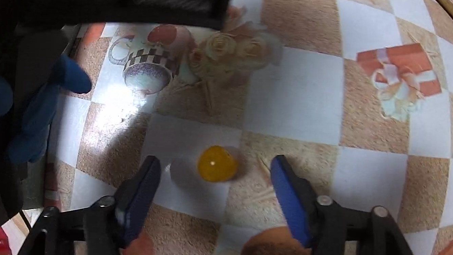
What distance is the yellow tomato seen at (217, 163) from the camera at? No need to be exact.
0.11 meters
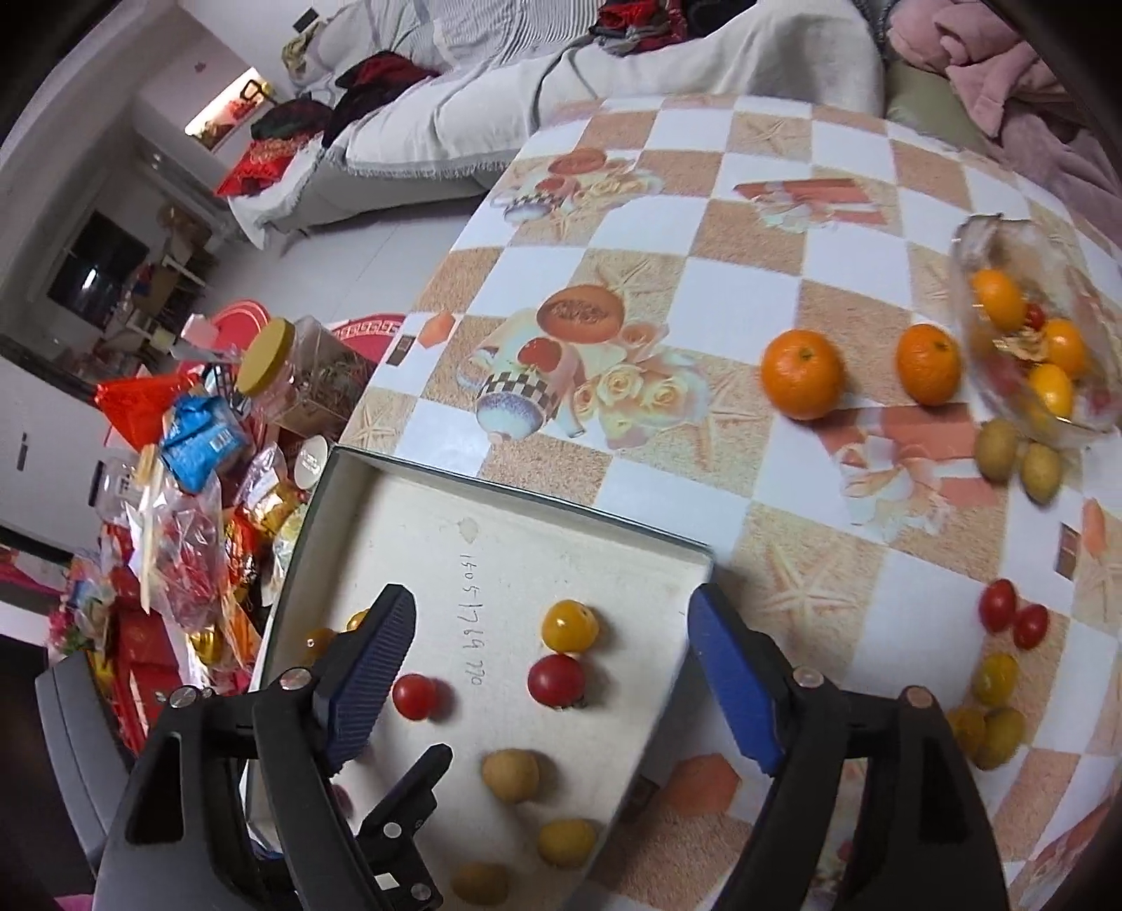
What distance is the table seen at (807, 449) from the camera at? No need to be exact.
0.16 meters
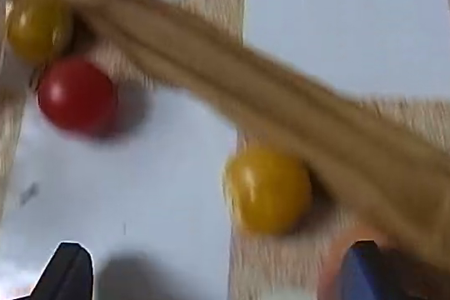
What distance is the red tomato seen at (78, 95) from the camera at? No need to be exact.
0.13 meters
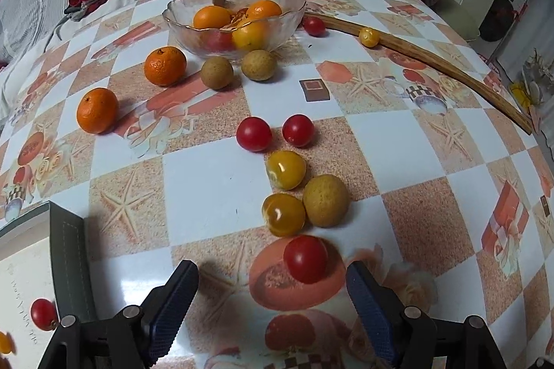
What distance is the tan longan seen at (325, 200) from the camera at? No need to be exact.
0.12 meters
